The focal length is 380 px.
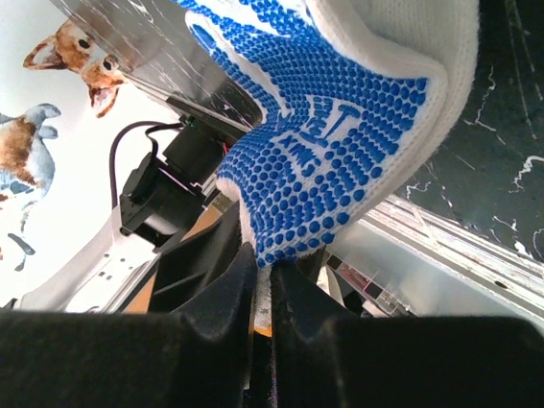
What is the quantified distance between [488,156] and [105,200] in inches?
29.08

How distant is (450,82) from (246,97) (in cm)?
19.3

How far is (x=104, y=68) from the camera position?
653 millimetres

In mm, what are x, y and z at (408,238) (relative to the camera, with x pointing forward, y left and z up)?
(284, -103, -26)

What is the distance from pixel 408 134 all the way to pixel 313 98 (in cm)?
5.2

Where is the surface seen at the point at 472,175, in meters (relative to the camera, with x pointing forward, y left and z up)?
(0.141, -0.076, 0.011)

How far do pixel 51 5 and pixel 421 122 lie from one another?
2.232ft

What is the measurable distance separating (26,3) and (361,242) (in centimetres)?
60.1

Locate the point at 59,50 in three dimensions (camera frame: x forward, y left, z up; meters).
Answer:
(0.604, 0.346, 0.251)

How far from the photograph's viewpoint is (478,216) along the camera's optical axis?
16.9 centimetres

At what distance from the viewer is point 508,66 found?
0.286 ft

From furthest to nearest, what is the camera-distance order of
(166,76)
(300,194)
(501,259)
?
(166,76) → (501,259) → (300,194)

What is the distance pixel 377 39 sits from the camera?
83 millimetres

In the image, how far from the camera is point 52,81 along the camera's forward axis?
2.015ft

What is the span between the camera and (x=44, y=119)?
630 mm

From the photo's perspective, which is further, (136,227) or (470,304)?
(136,227)

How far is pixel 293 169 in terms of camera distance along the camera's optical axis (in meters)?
0.134

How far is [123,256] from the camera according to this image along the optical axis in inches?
16.94

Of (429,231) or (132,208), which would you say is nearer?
(429,231)

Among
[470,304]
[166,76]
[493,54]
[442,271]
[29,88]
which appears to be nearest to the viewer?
[493,54]

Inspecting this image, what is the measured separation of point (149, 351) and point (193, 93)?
38.2 centimetres

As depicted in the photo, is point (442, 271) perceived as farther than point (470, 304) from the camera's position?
No

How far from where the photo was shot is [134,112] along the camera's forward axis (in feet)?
2.336
